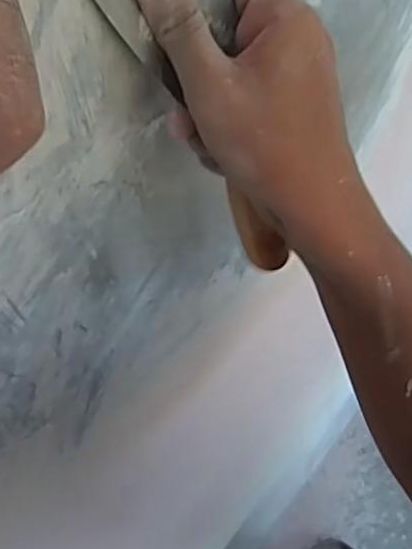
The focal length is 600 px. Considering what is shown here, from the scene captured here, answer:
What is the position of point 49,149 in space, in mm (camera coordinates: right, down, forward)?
(-64, -53, 263)

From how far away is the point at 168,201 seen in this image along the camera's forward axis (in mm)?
353

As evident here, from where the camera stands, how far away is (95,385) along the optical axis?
408 mm

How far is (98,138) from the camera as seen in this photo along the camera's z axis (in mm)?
281

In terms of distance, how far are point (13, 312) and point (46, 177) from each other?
72mm

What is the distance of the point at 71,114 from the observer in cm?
26.2

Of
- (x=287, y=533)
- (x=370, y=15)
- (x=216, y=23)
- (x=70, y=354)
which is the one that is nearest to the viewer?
(x=216, y=23)

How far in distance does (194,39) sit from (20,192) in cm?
9.6

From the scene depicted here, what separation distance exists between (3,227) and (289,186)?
0.399 feet

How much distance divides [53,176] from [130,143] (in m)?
0.044

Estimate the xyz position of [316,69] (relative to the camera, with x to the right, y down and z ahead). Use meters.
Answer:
(0.045, -0.084, 0.238)

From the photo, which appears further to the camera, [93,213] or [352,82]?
[352,82]

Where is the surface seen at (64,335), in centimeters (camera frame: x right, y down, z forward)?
(-7.6, 3.3, 34.9)

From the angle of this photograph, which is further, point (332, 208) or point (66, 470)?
point (66, 470)

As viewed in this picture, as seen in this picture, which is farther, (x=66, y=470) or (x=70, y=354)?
(x=66, y=470)

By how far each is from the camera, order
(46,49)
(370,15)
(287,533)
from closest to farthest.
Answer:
(46,49) < (370,15) < (287,533)

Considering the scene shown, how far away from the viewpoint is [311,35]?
240mm

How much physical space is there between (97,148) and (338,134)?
111 millimetres

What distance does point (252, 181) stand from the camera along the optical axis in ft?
0.806

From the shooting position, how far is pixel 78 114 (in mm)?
264

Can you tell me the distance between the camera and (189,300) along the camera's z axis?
1.481 feet

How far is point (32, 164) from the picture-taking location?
0.855 ft

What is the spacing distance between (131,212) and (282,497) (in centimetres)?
138.4
